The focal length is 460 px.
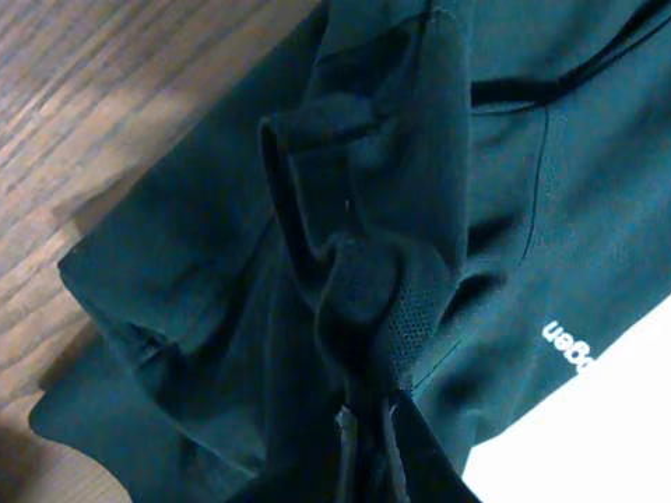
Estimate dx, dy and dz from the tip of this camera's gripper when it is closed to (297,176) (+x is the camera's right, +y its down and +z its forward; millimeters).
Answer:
(-21, -63, 85)

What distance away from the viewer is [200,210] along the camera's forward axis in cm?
19.7

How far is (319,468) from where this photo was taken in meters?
0.061

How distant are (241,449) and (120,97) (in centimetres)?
16.1

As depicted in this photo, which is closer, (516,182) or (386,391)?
(386,391)

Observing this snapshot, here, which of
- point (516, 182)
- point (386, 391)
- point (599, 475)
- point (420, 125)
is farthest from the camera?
point (599, 475)

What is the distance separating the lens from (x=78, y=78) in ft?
0.631

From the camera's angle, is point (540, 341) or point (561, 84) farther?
point (540, 341)

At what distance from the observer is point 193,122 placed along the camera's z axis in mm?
197

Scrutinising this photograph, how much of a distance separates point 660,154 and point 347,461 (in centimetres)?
19.6

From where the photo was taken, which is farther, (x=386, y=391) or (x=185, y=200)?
(x=185, y=200)

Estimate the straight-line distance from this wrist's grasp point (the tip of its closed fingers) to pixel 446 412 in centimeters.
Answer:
14.0

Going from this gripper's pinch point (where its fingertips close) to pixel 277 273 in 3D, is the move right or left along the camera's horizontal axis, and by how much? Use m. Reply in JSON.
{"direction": "left", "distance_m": 0.030}

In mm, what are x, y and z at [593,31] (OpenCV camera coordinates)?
(104, -89, 174)

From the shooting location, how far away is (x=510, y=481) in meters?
0.251

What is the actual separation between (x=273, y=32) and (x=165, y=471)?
8.62 inches

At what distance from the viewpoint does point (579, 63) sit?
0.178 metres

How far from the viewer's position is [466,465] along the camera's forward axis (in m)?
0.247

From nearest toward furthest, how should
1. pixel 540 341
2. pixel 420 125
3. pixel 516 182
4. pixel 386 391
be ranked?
pixel 386 391 → pixel 420 125 → pixel 516 182 → pixel 540 341

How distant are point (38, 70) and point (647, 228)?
272mm

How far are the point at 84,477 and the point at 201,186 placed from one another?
176mm

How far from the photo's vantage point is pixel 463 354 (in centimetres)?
21.2

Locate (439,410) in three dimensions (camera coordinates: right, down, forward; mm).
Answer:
(51, 78, 219)

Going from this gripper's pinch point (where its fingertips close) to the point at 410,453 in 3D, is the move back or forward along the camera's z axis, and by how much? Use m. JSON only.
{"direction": "back", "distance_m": 0.031}

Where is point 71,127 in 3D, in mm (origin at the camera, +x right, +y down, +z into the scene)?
(-110, -52, 198)

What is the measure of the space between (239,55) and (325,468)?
0.172 meters

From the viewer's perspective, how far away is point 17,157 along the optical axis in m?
0.202
